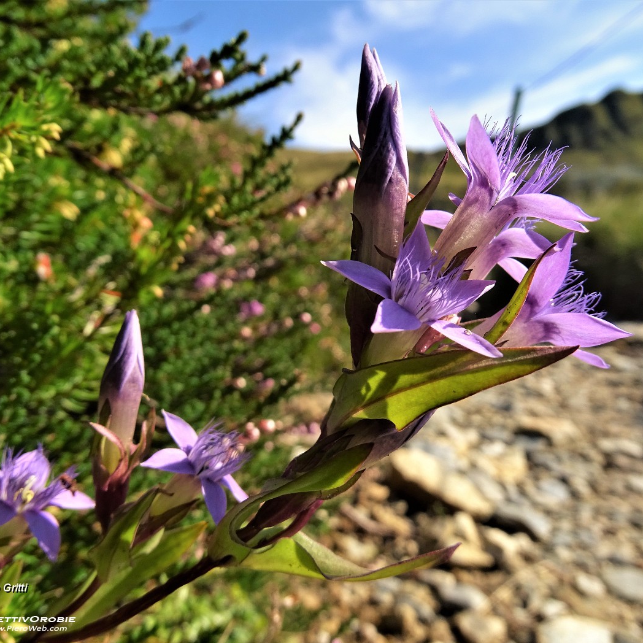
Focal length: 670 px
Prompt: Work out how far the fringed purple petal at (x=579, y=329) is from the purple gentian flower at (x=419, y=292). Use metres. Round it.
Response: 0.02

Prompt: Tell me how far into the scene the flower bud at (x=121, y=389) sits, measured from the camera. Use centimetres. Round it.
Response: 10

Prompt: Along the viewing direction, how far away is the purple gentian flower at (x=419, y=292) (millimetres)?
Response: 83

